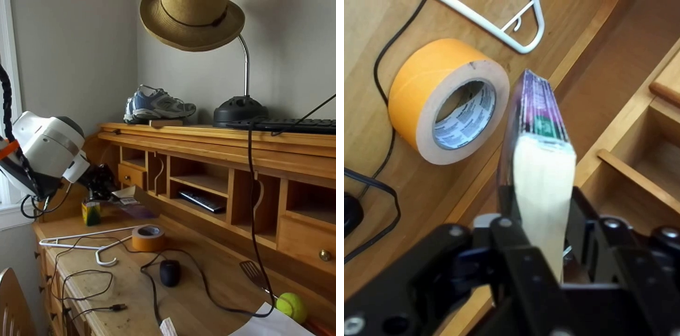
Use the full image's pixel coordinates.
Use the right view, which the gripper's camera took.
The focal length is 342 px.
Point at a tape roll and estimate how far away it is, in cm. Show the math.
Position in the image: (422, 93)
Edge pixels: (414, 148), (478, 51)
Span in the image = sqrt((478 - 414)^2 + (148 - 51)^2) = 116 px
Physical span ≈ 10.8 cm
Distance from the camera = focal length * physical span / span in the image = 342 * 10.8 / 116 = 31.8 cm
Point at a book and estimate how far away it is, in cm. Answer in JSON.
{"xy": [545, 168], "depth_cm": 15.7}
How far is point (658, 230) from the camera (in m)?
0.124
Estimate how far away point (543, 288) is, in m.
0.085
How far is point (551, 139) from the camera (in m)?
0.166
